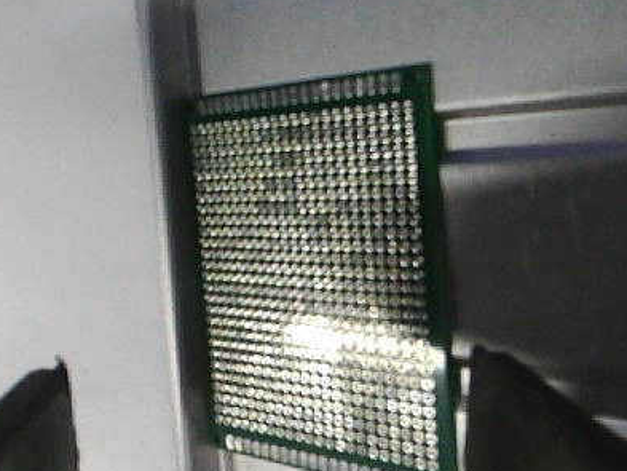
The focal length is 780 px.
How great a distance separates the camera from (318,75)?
0.150 metres

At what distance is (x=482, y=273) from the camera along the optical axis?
0.448 feet

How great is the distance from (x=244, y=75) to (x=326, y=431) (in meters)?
0.074

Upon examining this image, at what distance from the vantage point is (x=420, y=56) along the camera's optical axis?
0.138 m

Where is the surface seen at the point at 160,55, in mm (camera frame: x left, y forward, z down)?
(33, 167, -39)

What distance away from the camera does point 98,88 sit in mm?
193

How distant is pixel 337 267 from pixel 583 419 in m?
0.065

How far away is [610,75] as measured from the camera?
0.121m

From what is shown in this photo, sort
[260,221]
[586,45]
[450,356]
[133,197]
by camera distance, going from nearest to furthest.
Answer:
[586,45] → [450,356] → [260,221] → [133,197]

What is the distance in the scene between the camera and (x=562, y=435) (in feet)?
0.299

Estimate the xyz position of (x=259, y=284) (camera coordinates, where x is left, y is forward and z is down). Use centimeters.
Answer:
(1.1, 16.5, 1.0)

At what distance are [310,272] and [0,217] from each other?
0.115 meters

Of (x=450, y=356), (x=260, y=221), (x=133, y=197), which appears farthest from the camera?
(x=133, y=197)

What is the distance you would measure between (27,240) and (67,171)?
0.029 meters

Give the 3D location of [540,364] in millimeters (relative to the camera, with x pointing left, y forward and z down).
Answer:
(-37, 133, 21)

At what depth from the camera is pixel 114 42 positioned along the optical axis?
0.187 meters

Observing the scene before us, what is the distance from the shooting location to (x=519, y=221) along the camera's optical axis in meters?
0.132

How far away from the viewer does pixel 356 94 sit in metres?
0.145

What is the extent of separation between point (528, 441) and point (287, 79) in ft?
0.283

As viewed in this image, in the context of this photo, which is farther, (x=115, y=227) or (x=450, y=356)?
(x=115, y=227)

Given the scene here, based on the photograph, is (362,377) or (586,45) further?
(362,377)
